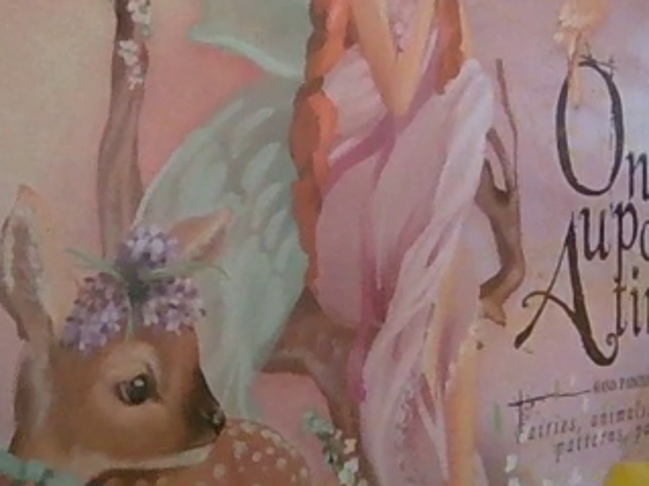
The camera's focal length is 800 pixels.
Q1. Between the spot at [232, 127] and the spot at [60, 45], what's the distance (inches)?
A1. The distance is about 1.0in.

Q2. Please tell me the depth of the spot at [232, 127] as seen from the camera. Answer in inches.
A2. Looks like 3.9in.

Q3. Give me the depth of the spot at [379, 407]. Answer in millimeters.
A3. I'd say 120mm.

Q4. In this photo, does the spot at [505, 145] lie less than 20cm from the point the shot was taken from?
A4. Yes.

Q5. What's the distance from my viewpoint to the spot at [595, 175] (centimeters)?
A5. Roughly 16.6cm from the viewpoint.

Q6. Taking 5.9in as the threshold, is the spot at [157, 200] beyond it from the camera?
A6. No.

